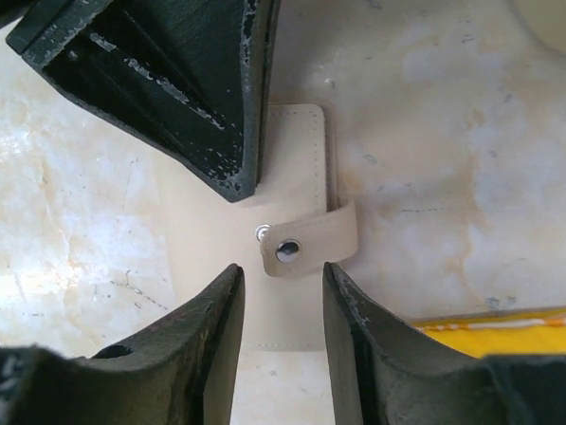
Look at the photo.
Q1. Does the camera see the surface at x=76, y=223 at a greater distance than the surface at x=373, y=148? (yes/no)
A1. Yes.

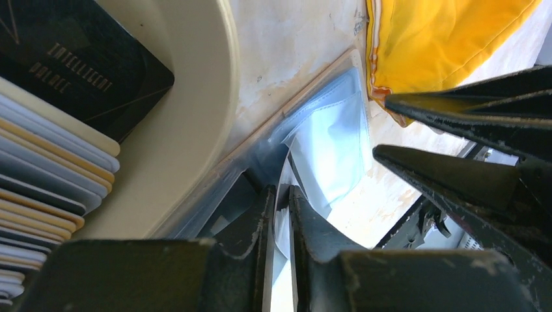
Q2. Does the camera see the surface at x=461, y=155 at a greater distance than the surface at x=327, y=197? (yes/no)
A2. Yes.

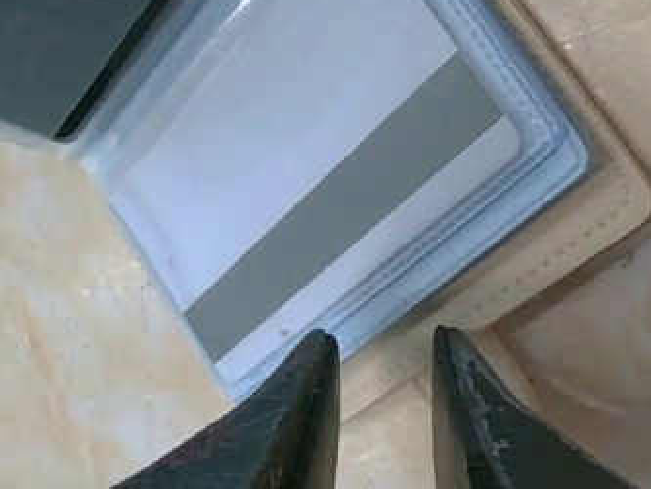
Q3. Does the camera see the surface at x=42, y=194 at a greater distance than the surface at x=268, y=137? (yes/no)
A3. Yes.

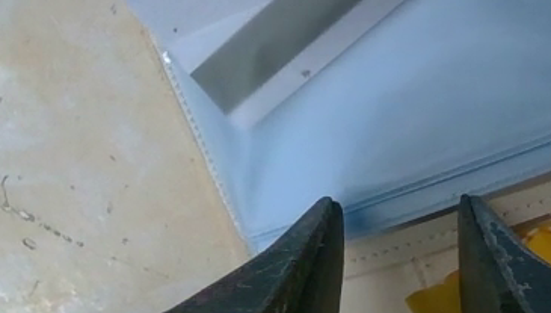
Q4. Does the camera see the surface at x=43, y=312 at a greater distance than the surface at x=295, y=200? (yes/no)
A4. Yes.

